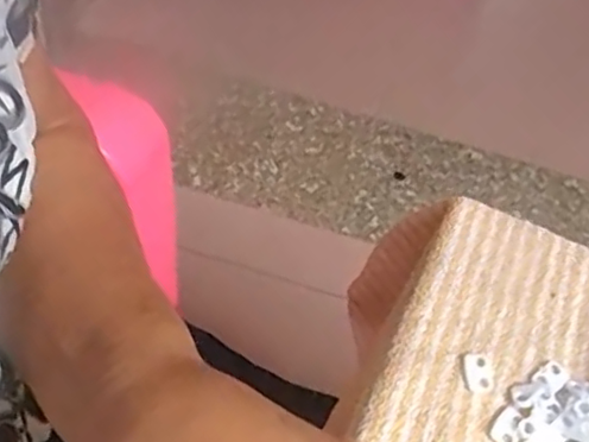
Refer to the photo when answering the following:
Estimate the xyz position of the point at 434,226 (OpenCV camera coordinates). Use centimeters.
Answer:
(8.2, 0.3, 40.5)

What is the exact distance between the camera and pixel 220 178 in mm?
1025

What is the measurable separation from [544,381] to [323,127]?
826mm

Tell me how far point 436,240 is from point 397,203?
68.5 cm

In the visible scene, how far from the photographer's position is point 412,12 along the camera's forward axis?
1731mm

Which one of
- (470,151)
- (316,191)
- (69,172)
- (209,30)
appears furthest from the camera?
(209,30)

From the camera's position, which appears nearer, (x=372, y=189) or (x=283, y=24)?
(x=372, y=189)

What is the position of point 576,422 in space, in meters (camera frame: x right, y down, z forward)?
(0.124, 0.089, 0.304)

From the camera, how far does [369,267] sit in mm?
449

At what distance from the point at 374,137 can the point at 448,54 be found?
2.334 ft

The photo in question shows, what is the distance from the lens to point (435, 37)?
1711 millimetres

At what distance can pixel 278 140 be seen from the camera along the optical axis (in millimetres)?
1091

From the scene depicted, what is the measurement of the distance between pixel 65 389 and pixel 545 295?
0.796 ft

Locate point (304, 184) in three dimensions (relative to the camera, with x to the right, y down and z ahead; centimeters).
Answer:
(1.5, -5.4, 104.0)

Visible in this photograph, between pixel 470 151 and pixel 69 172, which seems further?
pixel 470 151

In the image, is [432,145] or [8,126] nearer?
[8,126]

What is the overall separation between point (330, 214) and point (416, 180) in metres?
0.167

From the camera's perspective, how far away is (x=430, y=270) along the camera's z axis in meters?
0.358

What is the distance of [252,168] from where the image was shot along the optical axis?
1047 millimetres

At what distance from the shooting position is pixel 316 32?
71.34 inches

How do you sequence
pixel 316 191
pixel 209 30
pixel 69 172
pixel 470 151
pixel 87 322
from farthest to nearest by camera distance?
pixel 209 30
pixel 470 151
pixel 316 191
pixel 69 172
pixel 87 322

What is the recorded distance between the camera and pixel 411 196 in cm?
106.6

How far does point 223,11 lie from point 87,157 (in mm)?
1533
